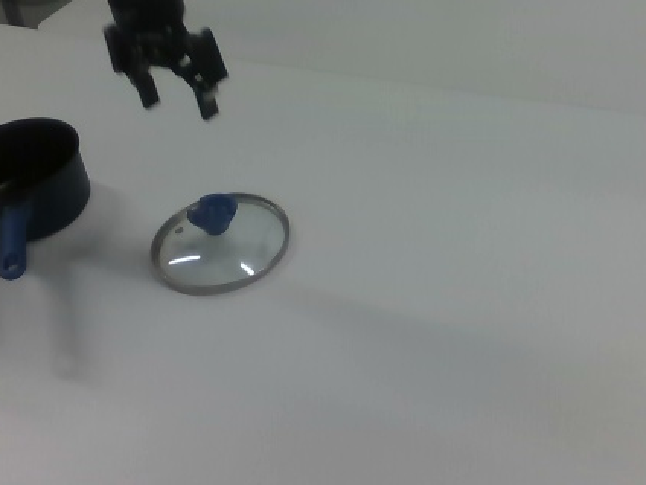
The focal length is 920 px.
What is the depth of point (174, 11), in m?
0.946
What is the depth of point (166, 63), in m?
0.968
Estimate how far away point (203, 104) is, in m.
0.983
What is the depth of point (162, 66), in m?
0.986
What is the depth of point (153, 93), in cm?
104.9
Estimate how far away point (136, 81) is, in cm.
103.3
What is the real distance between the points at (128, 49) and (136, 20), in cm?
10.6
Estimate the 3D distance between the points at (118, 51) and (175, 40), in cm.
10.0
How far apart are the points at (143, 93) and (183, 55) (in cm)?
9.0
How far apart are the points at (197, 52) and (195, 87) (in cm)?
4.7
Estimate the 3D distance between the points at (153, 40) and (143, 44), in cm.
1.5
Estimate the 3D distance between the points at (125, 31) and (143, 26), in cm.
2.3
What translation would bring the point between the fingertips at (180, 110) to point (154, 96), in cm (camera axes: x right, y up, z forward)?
-3.3, 1.6, 2.4
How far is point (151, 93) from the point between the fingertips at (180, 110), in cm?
4.5
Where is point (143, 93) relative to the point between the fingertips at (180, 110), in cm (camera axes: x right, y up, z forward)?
-4.3, 1.9, 1.0
